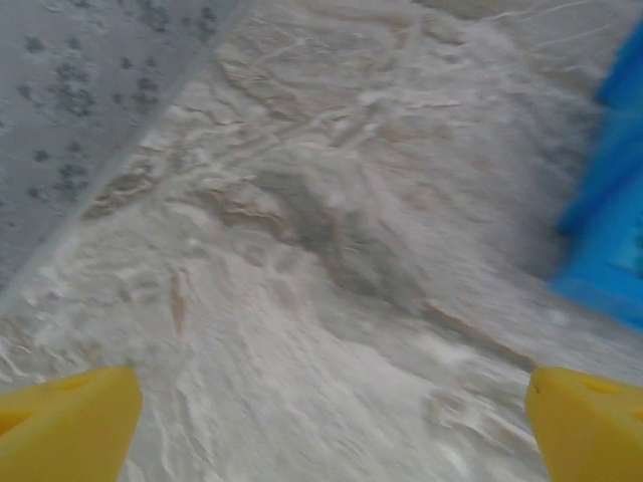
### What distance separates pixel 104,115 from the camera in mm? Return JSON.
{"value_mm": 369}

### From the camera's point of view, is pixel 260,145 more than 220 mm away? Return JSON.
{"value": true}

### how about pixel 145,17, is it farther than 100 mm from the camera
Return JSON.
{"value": true}

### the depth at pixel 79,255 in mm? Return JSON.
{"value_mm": 303}

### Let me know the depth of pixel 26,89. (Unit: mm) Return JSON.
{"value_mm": 296}

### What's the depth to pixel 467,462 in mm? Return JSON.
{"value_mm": 233}

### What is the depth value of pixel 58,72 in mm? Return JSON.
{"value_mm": 314}

